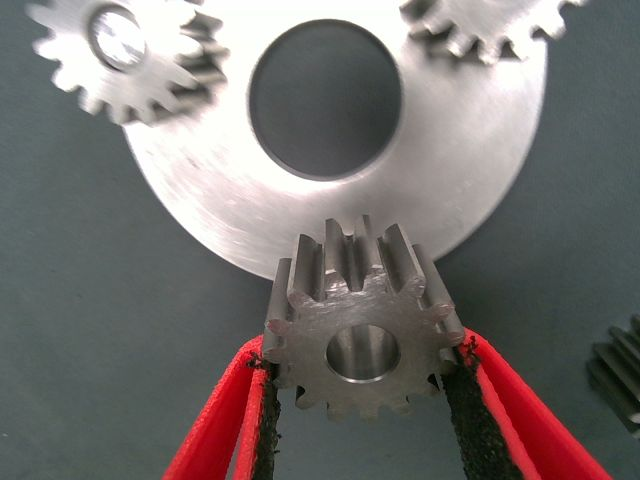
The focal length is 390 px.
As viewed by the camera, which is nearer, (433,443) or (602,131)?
(602,131)

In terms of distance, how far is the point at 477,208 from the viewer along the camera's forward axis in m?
0.133

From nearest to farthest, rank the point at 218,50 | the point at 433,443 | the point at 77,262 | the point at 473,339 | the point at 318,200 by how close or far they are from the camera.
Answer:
the point at 473,339 → the point at 218,50 → the point at 318,200 → the point at 77,262 → the point at 433,443

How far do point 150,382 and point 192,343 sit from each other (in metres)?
0.035

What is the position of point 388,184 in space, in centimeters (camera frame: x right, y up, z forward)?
(2.1, 1.7, 13.1)

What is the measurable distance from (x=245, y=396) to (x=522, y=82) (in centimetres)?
11.6

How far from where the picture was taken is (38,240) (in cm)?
15.5

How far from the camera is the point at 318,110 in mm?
128

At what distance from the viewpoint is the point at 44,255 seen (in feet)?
0.519

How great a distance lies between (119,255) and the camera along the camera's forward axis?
156mm

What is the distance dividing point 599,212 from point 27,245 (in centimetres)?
22.5

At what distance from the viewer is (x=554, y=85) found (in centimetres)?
12.3

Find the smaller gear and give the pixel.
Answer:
[359,331]

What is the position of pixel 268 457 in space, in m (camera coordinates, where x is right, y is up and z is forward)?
(-0.010, -0.040, 0.068)

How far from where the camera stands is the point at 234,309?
164 mm

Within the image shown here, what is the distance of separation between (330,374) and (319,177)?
0.075 meters

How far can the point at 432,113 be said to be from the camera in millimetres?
121
